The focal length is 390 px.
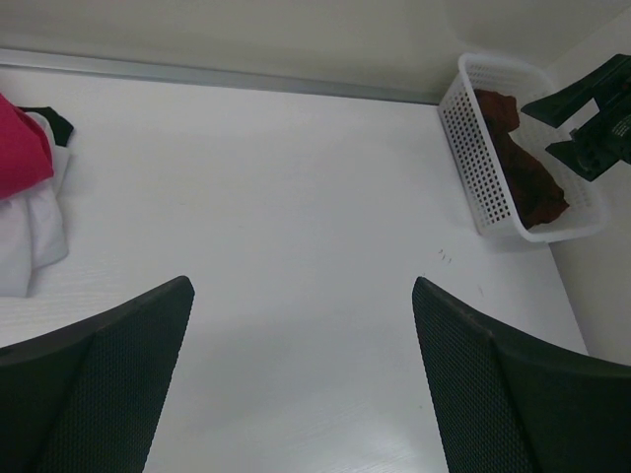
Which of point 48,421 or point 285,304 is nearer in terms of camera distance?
point 48,421

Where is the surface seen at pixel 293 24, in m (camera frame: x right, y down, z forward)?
(-0.029, -0.282, 0.502)

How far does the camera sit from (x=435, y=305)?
12.0 cm

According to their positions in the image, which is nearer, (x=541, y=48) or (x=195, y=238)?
(x=195, y=238)

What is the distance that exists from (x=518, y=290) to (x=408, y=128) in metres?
0.355

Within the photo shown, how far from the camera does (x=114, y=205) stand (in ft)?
1.458

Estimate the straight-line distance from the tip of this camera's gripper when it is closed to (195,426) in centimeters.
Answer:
34.4

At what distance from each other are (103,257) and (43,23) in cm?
26.5

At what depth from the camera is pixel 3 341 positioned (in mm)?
365

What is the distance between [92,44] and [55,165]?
0.167 m

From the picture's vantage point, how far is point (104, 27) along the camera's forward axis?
442 mm

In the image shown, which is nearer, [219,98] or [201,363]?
[201,363]

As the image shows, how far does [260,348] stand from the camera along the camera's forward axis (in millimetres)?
468

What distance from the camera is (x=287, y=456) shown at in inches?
17.51

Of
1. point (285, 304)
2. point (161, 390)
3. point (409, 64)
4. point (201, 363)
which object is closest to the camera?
point (161, 390)

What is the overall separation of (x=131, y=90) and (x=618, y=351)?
3.025 feet

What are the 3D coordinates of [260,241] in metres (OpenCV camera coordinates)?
(-0.072, 0.002, 0.510)

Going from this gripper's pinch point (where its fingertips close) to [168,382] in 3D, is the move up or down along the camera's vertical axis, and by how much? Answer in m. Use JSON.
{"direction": "down", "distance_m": 0.029}

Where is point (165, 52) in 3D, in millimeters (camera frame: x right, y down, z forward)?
(-196, -244, 500)

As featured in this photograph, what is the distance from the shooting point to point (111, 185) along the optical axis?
0.449 meters

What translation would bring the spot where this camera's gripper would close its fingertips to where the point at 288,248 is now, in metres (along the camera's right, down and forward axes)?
(-0.031, -0.005, 0.375)

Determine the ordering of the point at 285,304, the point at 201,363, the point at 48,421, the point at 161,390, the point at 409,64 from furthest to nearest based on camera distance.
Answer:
the point at 409,64, the point at 285,304, the point at 201,363, the point at 161,390, the point at 48,421

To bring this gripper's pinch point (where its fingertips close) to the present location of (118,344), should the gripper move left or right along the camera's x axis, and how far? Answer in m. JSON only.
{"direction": "left", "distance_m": 0.042}

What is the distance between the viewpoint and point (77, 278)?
0.407 m

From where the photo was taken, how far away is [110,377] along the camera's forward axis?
0.091 meters

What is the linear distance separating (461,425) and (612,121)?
515mm

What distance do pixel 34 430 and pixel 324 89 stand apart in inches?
25.23
